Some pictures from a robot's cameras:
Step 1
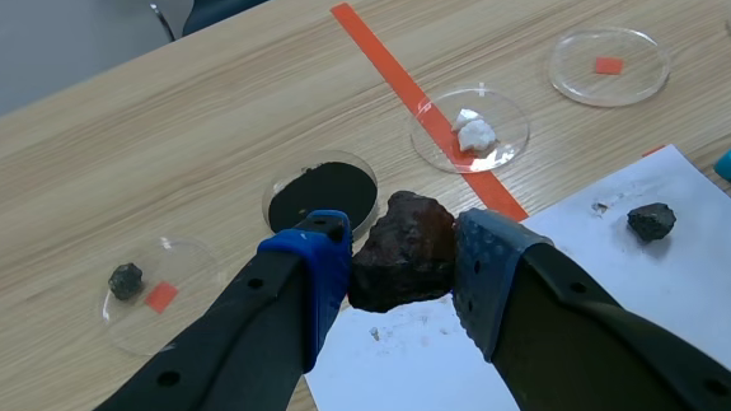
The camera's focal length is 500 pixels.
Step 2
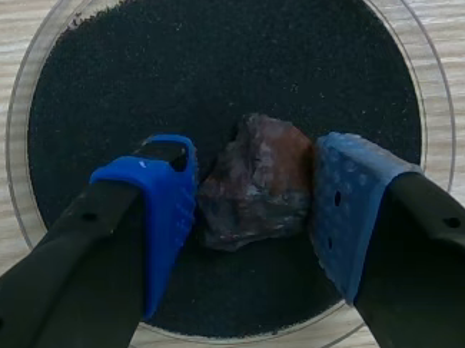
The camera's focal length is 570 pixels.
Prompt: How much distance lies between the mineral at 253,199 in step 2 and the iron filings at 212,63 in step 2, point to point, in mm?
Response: The distance is about 35 millimeters.

